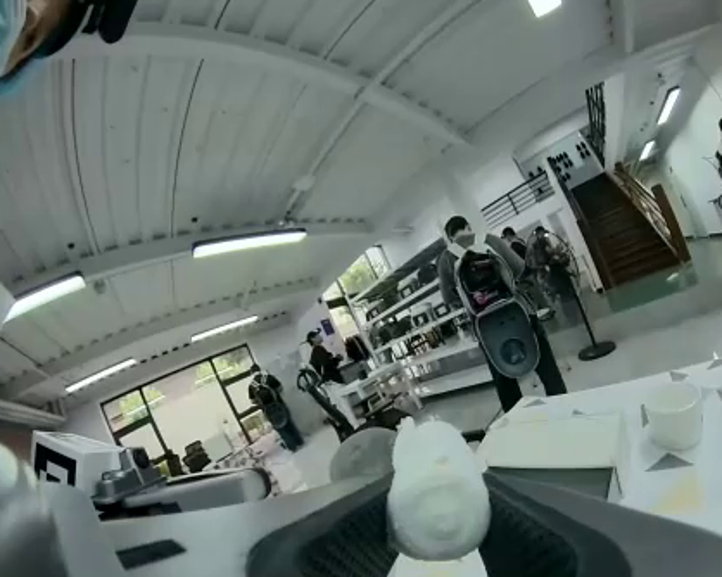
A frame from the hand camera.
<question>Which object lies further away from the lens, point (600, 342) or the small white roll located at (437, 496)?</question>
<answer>Point (600, 342)</answer>
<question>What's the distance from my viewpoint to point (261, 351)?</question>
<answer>Approx. 5.97 m</answer>
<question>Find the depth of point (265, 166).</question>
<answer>Approx. 2.49 m</answer>
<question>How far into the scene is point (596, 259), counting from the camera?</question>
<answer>Approx. 3.25 m</answer>
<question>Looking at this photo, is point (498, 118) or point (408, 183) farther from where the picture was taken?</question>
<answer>Point (408, 183)</answer>
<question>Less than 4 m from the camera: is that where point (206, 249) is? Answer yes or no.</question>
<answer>Yes</answer>
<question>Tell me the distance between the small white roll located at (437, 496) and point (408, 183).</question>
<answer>Approx. 3.97 m</answer>
